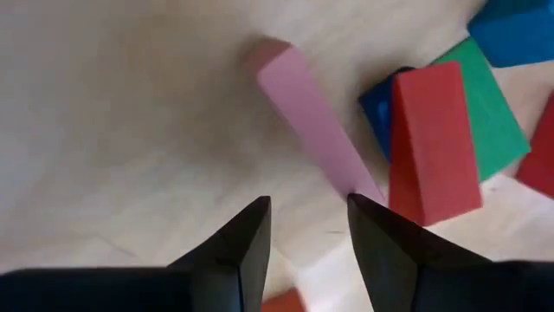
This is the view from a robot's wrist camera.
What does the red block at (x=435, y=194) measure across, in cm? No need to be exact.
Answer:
3
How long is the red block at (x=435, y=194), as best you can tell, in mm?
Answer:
60
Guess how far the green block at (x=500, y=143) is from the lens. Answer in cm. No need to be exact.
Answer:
12
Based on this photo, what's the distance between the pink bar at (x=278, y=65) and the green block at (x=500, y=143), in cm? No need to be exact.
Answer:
11
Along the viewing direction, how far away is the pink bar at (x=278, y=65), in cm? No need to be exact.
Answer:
9
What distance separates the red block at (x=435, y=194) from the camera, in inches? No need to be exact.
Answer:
4
